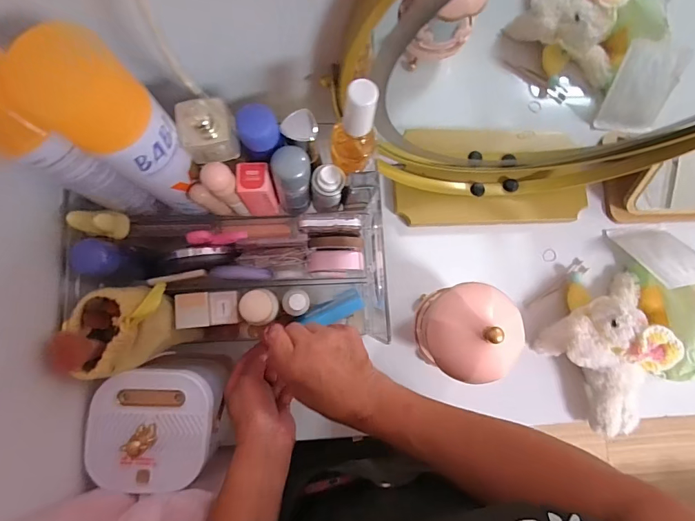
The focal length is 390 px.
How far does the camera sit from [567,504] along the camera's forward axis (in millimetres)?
308

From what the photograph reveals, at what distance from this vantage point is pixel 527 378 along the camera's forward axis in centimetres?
60.3

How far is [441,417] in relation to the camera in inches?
14.66

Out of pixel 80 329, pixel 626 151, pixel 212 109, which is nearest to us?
pixel 212 109

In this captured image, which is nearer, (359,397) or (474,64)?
(359,397)

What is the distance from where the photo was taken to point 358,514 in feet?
1.175

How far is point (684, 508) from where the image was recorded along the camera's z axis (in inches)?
10.60

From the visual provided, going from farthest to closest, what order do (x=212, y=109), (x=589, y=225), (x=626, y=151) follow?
(x=589, y=225), (x=626, y=151), (x=212, y=109)

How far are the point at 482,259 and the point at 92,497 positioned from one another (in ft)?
1.799

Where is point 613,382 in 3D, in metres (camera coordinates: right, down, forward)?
(0.358, 0.164, 0.523)

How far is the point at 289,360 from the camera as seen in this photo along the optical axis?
0.386 metres

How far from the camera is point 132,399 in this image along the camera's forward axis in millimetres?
398

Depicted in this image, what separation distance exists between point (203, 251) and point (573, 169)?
509 millimetres

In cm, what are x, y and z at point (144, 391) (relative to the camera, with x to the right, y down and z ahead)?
(-21.0, 13.6, 40.1)

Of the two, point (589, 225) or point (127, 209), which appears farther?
point (589, 225)

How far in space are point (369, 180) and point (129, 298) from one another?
250mm

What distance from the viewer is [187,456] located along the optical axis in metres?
0.388

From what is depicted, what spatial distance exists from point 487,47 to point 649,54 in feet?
0.755

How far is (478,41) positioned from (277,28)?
15.84 inches

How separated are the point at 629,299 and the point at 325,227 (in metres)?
0.470

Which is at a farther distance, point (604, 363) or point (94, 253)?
point (604, 363)

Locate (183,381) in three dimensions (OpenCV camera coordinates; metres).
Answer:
(-0.169, 0.125, 0.400)

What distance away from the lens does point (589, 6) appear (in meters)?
0.576
